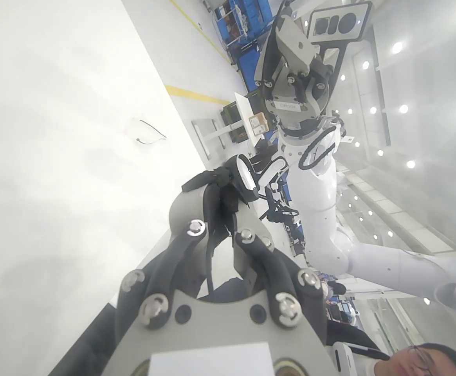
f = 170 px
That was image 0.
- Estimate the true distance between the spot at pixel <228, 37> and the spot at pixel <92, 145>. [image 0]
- approximately 580.3 centimeters
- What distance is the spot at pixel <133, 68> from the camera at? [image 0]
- approximately 42.1 centimeters
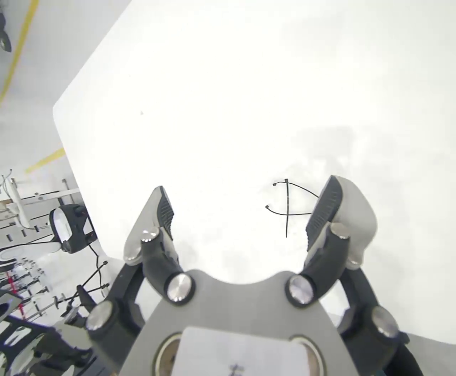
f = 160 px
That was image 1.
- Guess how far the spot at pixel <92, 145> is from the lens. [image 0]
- approximately 27.3 centimeters
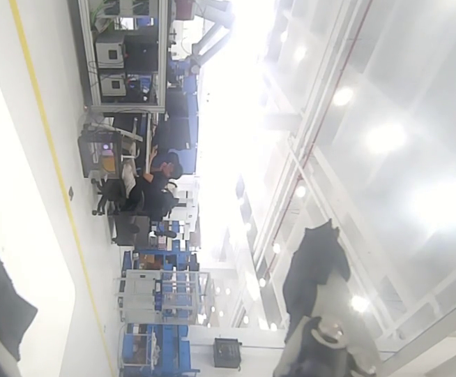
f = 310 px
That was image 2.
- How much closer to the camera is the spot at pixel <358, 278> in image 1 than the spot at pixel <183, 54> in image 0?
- 240.4 centimeters
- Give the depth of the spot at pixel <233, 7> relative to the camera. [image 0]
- approximately 426.7 centimeters
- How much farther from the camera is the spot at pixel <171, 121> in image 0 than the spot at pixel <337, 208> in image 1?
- 41.9 centimeters
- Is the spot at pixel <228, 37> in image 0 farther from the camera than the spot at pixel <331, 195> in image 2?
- no
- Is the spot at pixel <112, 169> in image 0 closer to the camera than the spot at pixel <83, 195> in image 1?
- yes
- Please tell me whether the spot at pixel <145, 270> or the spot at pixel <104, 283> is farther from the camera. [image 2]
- the spot at pixel <145, 270>
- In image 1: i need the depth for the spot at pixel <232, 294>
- approximately 5.8 centimeters
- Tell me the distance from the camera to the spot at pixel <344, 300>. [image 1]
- approximately 23.5 centimeters
